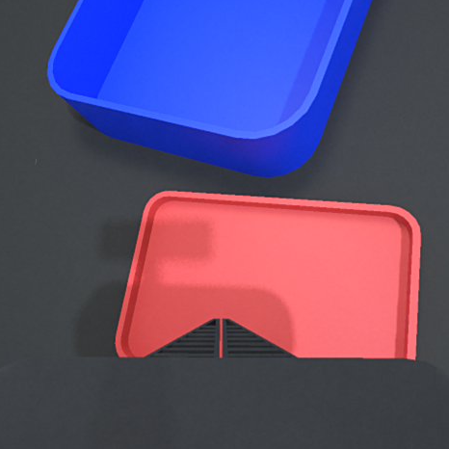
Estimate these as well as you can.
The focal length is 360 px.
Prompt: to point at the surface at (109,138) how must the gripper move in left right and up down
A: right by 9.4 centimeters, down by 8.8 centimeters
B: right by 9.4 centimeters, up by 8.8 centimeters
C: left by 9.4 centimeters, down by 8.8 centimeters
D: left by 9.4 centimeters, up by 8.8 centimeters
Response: D

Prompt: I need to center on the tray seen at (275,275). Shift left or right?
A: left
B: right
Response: B

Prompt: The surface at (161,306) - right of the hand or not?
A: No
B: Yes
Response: A

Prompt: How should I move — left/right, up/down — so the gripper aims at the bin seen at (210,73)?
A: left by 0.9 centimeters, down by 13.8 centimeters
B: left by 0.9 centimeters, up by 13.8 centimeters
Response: B

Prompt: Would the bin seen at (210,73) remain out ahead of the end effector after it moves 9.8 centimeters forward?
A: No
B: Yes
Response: B

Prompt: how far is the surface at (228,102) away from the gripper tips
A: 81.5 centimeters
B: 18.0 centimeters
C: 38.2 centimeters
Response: B

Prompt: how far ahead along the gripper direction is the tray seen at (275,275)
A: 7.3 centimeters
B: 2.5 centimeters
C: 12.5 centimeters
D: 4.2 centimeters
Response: A

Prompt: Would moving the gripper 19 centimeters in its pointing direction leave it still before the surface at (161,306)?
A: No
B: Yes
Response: A

